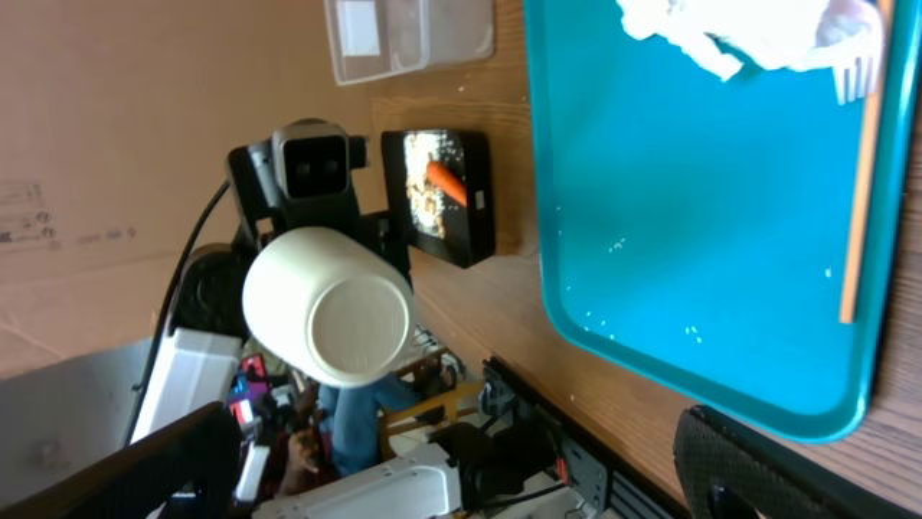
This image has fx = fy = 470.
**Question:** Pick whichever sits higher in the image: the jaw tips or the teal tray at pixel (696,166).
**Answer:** The teal tray at pixel (696,166).

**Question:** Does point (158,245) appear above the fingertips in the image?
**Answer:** Yes.

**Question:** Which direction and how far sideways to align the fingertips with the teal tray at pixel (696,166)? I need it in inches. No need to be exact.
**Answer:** Right by 7 in.

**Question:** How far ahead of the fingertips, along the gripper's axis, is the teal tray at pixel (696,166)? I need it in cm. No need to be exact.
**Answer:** Approx. 28 cm.

